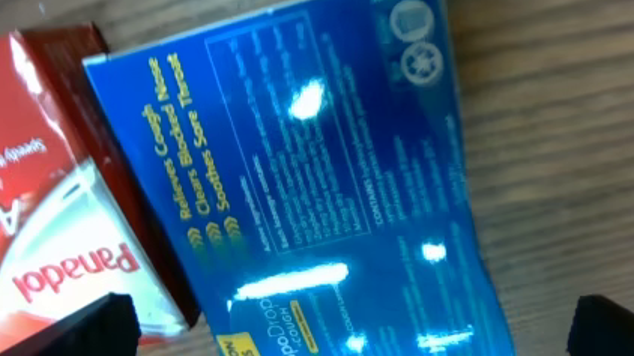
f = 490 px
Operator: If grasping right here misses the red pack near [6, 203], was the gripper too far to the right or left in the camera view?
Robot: right
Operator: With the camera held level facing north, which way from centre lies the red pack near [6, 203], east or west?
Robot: west
